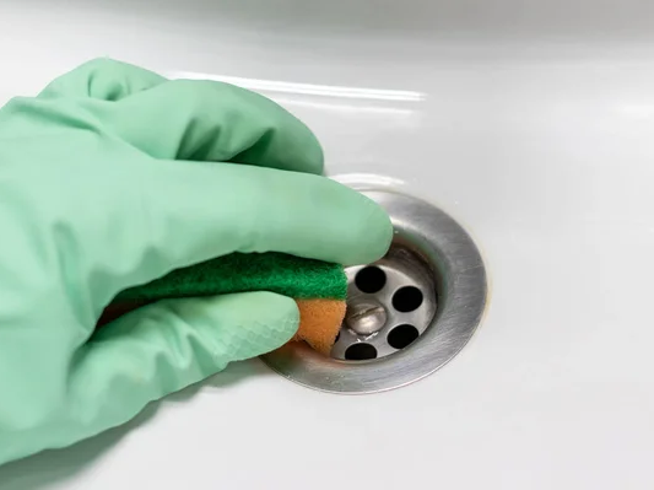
Quick one: depth of the sponge at pixel 248,278? Answer in a sentence.
Answer:
Relative to the camera, the sponge at pixel 248,278 sits at a depth of 356 millimetres.
Please compute the straight-line distance between the stainless steel drain ring at pixel 447,307 and the sponge at pixel 248,278. Answer in a sentence.
Answer:
Taking depth into account, the stainless steel drain ring at pixel 447,307 and the sponge at pixel 248,278 are 63 millimetres apart.
depth of the stainless steel drain ring at pixel 447,307
Answer in a sentence.
Answer:
Seen from the camera, the stainless steel drain ring at pixel 447,307 lies at a depth of 377 millimetres.
i need the depth for point 572,308
Answer in a sentence.
Answer:
As far as I can tell, point 572,308 is 362 millimetres from the camera.
What's the range from the camera to point 246,362? Answer in a sentence.
Answer:
From the viewpoint of this photo, point 246,362 is 366 millimetres away.
What is the true 3D distance from point 122,36 to point 246,362? Answer in a sentence.
Answer:
Between point 122,36 and point 246,362, the distance is 127 millimetres.
Estimate the real-world distance between point 572,308 and point 603,54. Answer in a sentence.
Answer:
The direct distance between point 572,308 and point 603,54 works out to 86 millimetres.
